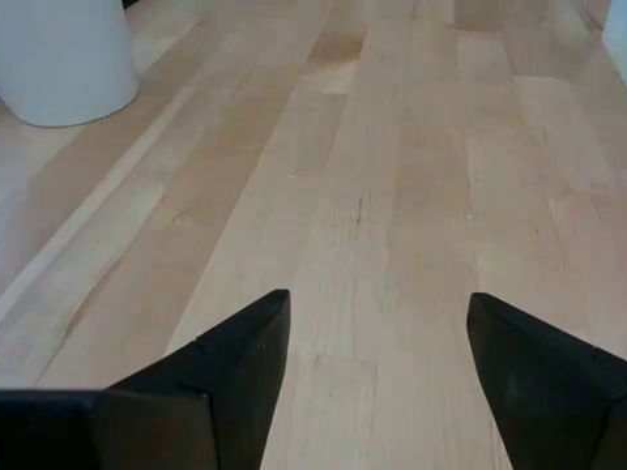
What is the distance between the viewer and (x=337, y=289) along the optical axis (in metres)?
0.212

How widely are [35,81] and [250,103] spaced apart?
5.76 inches

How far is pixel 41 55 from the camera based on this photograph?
0.954 feet

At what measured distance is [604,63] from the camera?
0.379 meters

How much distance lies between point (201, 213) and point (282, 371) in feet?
0.575

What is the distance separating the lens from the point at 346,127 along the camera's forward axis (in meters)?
0.318

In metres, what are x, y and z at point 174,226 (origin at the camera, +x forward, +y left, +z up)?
(0.249, 0.080, 0.005)

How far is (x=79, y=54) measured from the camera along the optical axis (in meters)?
0.301

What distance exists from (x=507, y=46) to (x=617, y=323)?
329 millimetres

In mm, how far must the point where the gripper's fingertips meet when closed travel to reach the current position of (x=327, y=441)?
80

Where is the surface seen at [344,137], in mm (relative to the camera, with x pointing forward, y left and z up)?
(308, -23, 71)

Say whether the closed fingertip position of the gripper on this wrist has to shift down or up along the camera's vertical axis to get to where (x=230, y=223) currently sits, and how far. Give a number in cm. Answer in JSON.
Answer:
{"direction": "up", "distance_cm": 2.7}

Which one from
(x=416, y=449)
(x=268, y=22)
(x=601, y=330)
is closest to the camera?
(x=416, y=449)

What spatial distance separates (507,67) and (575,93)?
0.067m

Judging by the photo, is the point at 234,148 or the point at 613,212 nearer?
the point at 613,212

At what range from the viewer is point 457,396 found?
169mm

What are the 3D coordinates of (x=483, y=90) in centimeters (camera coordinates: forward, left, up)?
(35.0, -14.5, 12.3)

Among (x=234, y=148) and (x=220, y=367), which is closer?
(x=220, y=367)

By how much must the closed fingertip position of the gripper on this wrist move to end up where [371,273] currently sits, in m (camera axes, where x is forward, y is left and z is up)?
(0.109, -0.012, 0.000)

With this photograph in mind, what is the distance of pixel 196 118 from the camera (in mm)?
335

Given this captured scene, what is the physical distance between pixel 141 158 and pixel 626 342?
303mm

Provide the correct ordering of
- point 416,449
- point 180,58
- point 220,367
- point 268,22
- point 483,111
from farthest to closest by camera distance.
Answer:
point 268,22 → point 180,58 → point 483,111 → point 416,449 → point 220,367

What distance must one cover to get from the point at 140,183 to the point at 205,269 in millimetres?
93

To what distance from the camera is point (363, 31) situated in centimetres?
45.0

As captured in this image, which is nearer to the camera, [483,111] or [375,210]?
[375,210]

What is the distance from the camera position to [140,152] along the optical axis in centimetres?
30.6

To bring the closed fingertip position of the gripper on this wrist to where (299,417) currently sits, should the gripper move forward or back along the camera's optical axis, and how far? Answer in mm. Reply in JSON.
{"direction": "forward", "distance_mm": 59}
